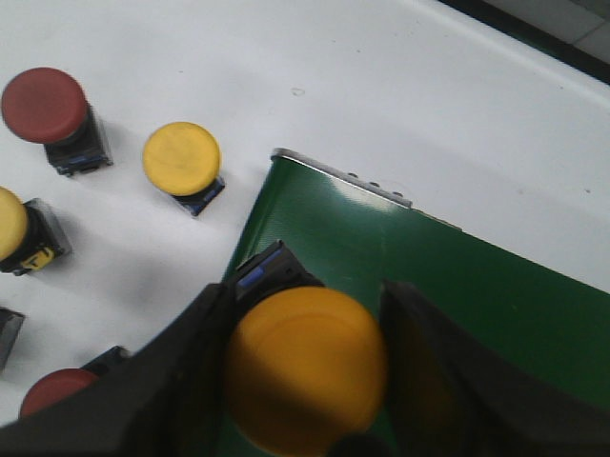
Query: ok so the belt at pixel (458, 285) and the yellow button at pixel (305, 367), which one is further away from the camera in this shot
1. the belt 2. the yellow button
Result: 1
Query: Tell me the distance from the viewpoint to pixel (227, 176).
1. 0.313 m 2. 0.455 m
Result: 1
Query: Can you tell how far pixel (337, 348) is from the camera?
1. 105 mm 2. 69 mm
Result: 1
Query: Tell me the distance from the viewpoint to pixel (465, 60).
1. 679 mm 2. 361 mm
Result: 2
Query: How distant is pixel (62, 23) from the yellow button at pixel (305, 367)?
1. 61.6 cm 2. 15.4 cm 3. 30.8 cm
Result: 3
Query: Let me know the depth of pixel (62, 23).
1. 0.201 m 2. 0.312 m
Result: 2
